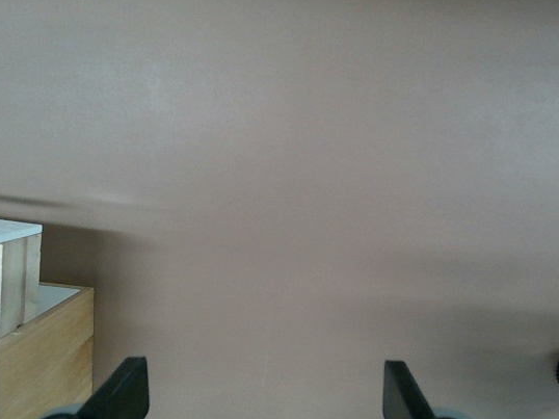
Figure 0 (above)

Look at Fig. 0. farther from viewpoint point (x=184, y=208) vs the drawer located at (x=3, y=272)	point (x=184, y=208)
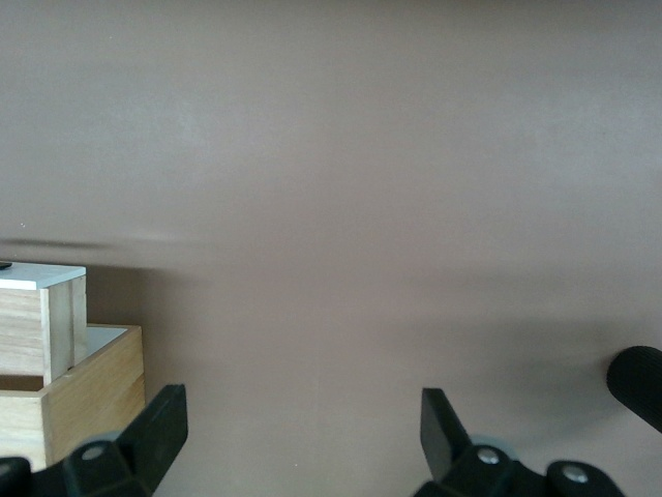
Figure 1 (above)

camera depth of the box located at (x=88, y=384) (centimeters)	47
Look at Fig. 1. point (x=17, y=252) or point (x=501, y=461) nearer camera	point (x=501, y=461)
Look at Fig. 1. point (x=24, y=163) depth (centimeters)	56
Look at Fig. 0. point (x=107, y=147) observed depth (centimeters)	57
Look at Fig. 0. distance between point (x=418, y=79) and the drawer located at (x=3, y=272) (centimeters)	54
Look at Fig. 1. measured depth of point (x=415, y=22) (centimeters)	52
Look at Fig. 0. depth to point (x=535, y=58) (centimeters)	52
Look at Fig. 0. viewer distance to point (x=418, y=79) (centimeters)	54
